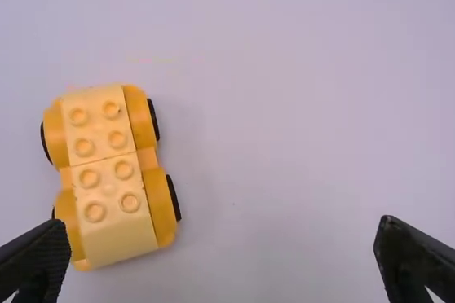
Would the gripper's fingertips be past the toy car after a 43 mm push forward?
A) No
B) Yes
A
quick check: the toy car to the left of gripper?
A) Yes
B) No
A
Lateral avoidance of the blocks: which direction should the gripper move?
A) right
B) left
A
Does forward motion of 200 mm put the gripper's fingertips on the far side of the point level with the blocks?
A) Yes
B) No
A
